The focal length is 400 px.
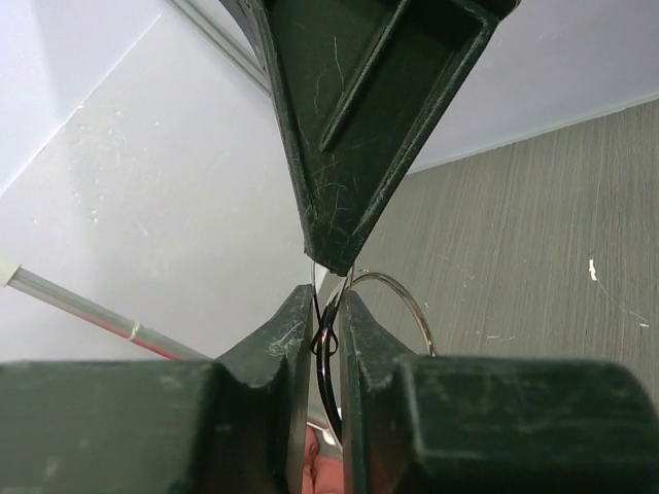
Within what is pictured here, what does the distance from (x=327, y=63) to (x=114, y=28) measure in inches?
31.41

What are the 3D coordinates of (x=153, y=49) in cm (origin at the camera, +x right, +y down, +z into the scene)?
(-33.4, -37.7, 75.7)

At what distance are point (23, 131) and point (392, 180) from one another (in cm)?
72.5

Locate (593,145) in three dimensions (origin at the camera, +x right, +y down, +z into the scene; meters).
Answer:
(0.400, -0.157, 0.605)

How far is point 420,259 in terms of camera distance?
0.739 meters

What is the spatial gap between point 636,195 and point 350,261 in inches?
22.20

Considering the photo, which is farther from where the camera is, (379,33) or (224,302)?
(224,302)

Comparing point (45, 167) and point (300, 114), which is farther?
point (45, 167)

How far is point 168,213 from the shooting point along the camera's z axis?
29.48 inches

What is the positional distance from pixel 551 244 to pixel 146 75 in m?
0.748

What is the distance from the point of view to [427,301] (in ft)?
2.204

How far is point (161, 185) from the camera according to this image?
2.445ft

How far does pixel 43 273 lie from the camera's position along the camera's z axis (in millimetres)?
621

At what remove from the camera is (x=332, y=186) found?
115 mm

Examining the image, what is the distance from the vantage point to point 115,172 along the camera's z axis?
698 mm

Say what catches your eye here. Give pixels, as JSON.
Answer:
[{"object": "thin silver keyring", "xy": [415, 309]}]

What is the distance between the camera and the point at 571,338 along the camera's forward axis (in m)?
0.479

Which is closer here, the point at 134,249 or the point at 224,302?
the point at 134,249
